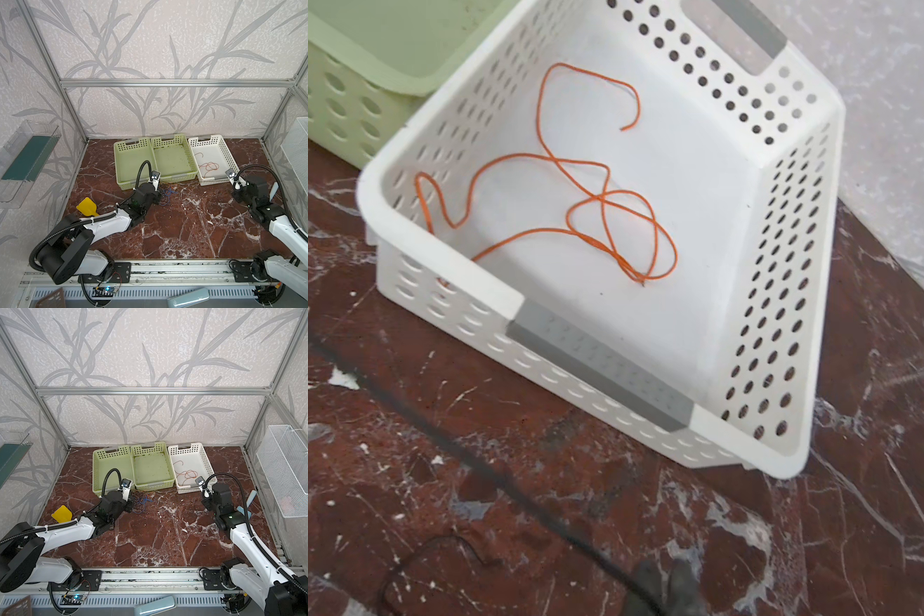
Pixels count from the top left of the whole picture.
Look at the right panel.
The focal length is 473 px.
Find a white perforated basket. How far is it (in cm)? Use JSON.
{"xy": [780, 291], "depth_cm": 30.4}
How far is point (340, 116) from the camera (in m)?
0.209
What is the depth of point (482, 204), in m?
0.267
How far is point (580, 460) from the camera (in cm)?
25.1
